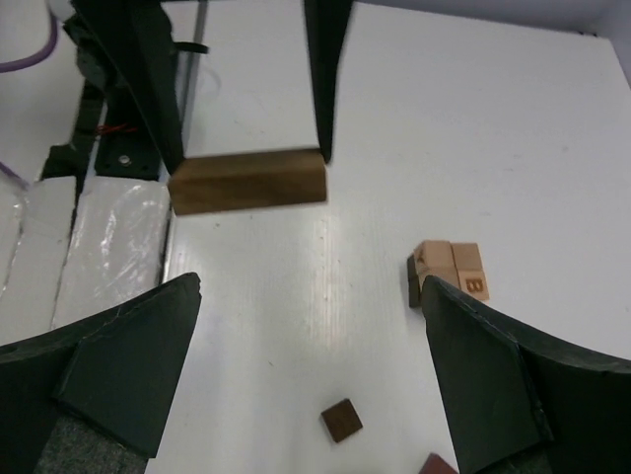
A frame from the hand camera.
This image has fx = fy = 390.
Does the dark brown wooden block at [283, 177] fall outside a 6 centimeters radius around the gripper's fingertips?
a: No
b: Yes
a

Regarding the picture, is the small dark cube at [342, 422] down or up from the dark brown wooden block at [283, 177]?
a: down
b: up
a

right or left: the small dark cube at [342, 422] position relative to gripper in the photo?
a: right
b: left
a

